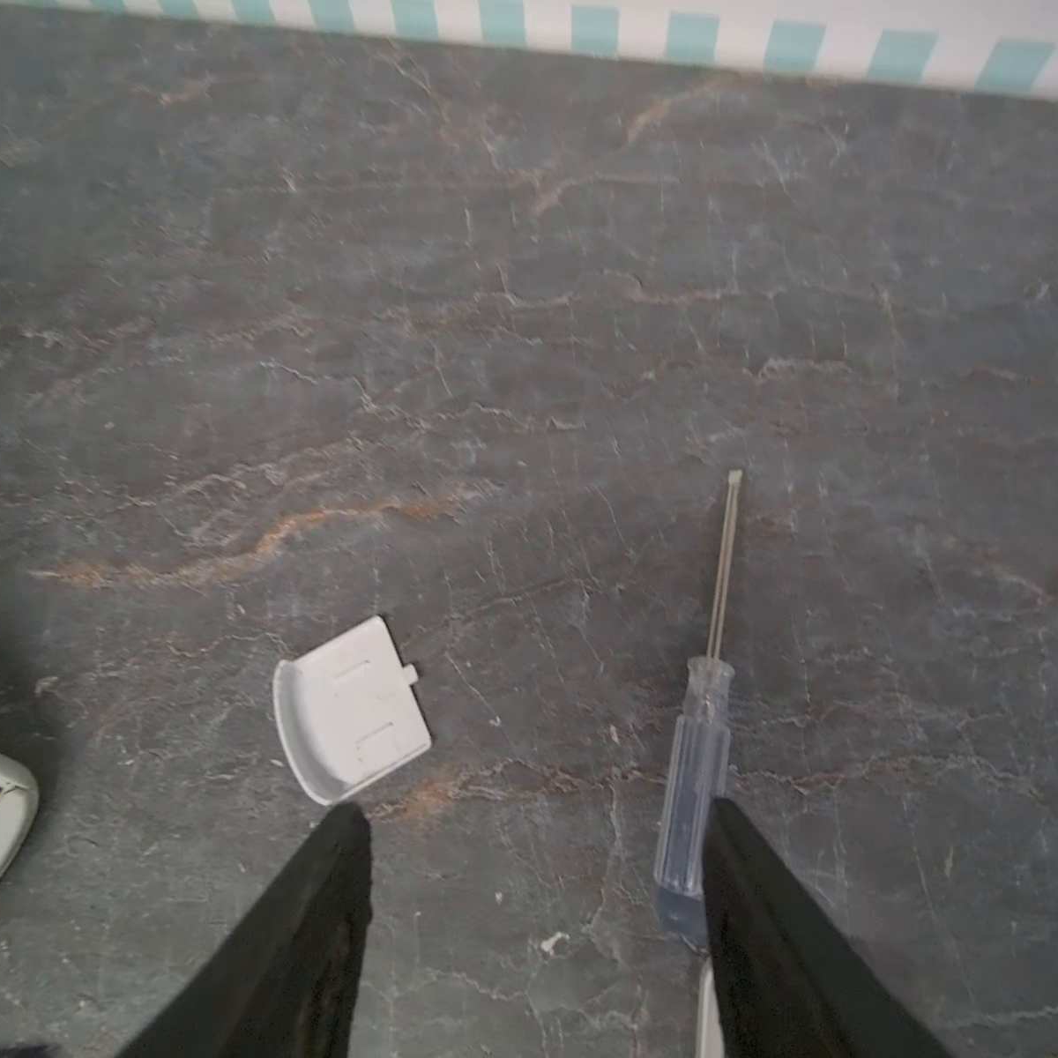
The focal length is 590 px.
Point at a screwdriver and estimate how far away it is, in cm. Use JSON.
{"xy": [701, 725], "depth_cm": 19.3}
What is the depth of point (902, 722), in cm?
19.8
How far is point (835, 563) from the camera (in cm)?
22.0
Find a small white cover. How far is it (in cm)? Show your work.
Location: (348, 718)
Edge pixels: (318, 647), (381, 777)
Apparent size = √((381 - 318)² + (777 - 647)²) = 144 px
Real size ≈ 4.9 cm
Distance = focal length × real size / apparent size = 590 × 4.9 / 144 = 20.1 cm
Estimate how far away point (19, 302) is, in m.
0.298
